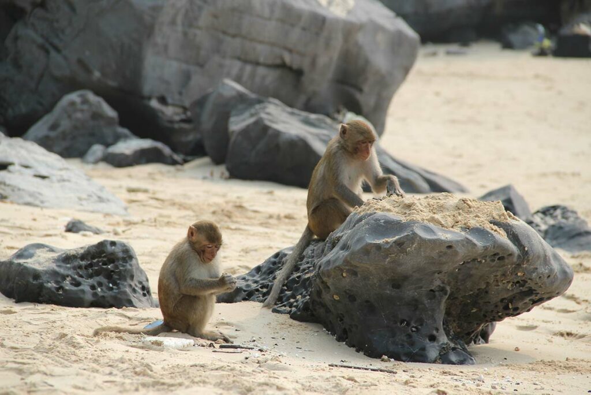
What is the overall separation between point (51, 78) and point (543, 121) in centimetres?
1328

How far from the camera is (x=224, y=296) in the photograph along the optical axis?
43.9 feet

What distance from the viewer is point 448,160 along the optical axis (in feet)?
101

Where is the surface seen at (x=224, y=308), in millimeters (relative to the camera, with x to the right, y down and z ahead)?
(-554, 866, 12844)

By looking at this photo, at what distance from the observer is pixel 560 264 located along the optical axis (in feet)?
37.0

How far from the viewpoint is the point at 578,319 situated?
13.6m

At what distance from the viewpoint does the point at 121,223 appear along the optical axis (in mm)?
17516

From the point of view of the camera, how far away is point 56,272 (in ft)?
40.1

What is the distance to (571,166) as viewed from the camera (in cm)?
2969

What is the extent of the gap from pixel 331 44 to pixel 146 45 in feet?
13.0

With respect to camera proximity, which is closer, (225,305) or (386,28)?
(225,305)

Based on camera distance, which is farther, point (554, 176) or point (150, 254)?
point (554, 176)

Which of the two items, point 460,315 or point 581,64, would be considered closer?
point 460,315

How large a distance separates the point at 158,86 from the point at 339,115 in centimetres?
455

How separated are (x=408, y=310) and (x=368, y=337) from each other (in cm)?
33

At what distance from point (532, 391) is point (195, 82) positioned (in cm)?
1945

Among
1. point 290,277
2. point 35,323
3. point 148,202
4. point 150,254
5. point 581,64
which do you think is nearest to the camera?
point 35,323

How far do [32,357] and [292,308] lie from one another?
4049mm

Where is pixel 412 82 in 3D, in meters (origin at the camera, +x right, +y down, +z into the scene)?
(3.21, -3.13, 44.75)

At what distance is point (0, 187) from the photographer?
18250 millimetres

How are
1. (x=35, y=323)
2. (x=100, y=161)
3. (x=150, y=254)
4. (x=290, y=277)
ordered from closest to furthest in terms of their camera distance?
(x=35, y=323) < (x=290, y=277) < (x=150, y=254) < (x=100, y=161)

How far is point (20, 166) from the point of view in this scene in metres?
19.5

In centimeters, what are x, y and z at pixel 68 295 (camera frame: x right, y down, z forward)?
(-168, 73, 1209)
